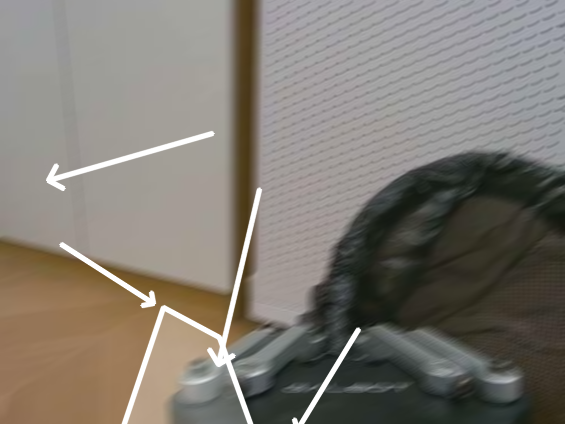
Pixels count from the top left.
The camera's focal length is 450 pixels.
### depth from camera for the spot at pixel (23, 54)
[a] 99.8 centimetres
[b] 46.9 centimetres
[a]

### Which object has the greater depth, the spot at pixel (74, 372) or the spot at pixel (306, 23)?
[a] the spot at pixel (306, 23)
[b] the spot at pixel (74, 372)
[b]

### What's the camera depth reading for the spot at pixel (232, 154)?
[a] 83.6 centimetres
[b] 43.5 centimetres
[a]

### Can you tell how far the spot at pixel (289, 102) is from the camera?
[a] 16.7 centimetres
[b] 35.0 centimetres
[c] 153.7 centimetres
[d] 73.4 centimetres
[d]

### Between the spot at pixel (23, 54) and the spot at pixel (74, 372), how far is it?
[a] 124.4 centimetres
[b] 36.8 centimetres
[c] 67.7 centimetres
[c]

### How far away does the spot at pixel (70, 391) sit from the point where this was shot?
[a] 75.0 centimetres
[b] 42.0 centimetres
[a]

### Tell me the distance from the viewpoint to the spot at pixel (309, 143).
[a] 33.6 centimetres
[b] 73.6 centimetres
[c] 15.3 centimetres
[b]

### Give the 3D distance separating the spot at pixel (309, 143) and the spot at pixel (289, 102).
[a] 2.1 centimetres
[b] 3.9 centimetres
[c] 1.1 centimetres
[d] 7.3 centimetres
[d]

